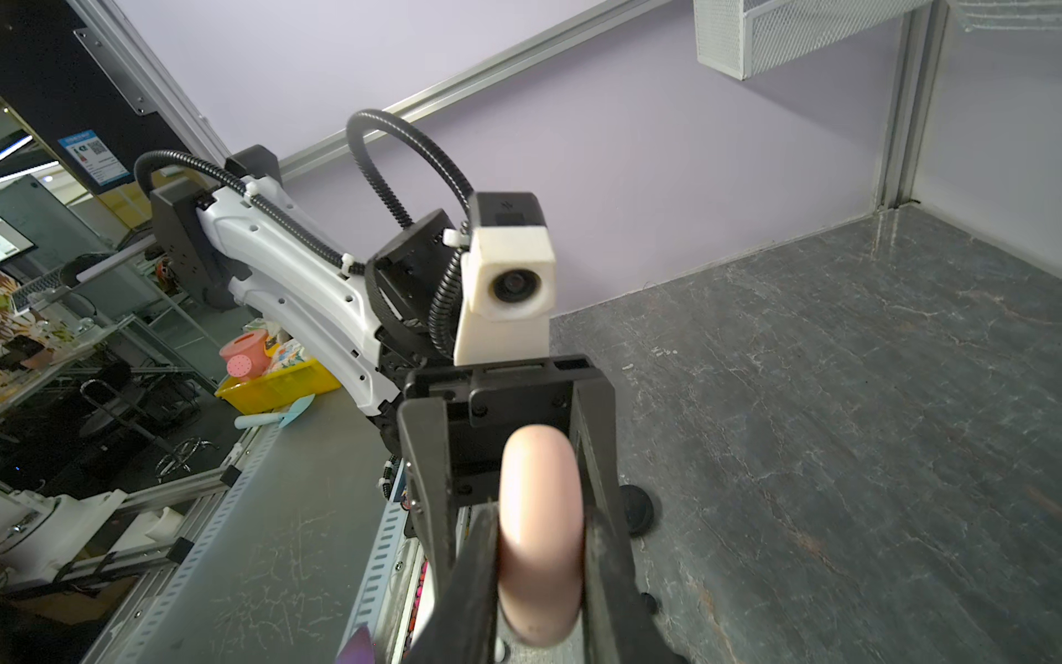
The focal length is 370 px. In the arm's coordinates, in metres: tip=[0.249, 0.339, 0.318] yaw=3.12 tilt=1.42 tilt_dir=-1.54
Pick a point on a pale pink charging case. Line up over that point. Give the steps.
Pale pink charging case: pixel (537, 460)
Where the gripper would land: (532, 531)
Offset right in the picture ≈ 0.006 m
Offset up in the picture ≈ 0.009 m
Picture right, in the arm's axes = (cos(yaw), sin(yaw)) = (cos(3.12), sin(3.12)) = (-1.000, 0.022)
Picture up, in the arm's axes = (-sin(yaw), cos(yaw)) = (-0.022, -1.000)
Move = offset right × picture right + offset up × picture up = 0.006 × (-1.000, 0.022) + 0.009 × (-0.022, -1.000) = (-0.006, -0.009) m
Target = tip + move = (0.249, 0.339) + (-0.006, -0.009) = (0.243, 0.330) m
Distance to move = √((-0.006)² + (-0.009)²) = 0.011 m
Lined up already (within 0.02 m)? 0.011 < 0.02, so yes
